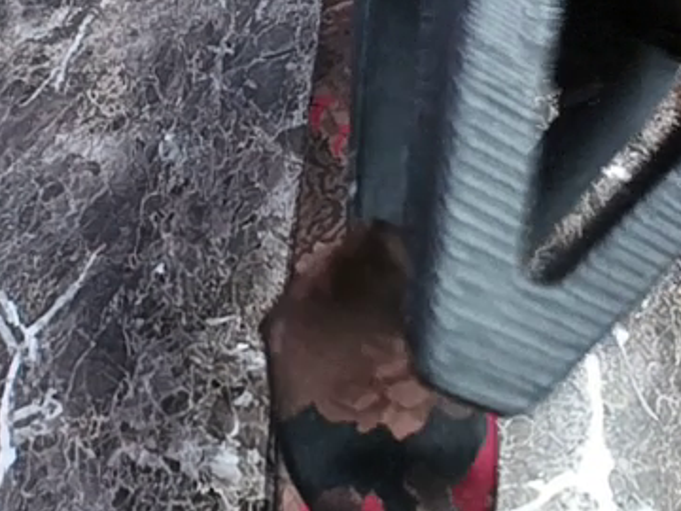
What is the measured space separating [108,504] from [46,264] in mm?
96

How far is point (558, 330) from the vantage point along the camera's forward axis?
6.6 cm

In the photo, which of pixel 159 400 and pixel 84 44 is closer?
pixel 159 400

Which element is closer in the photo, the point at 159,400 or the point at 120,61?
the point at 159,400

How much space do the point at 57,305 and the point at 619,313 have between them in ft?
0.720

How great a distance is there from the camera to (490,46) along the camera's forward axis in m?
0.057

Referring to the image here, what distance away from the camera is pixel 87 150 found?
264 millimetres

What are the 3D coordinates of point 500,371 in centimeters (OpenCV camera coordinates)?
(1.7, 1.2, 6.6)

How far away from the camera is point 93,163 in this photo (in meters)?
0.262

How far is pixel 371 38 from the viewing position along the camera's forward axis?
100 millimetres

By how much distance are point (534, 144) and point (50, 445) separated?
0.212 meters

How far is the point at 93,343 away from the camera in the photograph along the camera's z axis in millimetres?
230

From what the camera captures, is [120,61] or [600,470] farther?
[120,61]

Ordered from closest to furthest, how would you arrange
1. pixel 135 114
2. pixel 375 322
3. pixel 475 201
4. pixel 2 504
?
pixel 475 201 < pixel 375 322 < pixel 2 504 < pixel 135 114

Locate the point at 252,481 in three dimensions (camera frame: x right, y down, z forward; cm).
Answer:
(-3.1, 7.7, 21.2)

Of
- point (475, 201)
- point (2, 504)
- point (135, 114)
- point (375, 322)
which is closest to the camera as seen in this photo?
point (475, 201)

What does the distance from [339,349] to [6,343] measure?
192 millimetres

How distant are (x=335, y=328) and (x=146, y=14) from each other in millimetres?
265

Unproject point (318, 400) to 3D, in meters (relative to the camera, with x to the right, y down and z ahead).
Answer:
(-0.003, 0.020, 0.087)

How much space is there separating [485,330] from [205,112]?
0.233m

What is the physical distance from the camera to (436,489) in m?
0.085

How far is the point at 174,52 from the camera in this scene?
0.288m

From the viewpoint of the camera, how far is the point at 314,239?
0.250 m
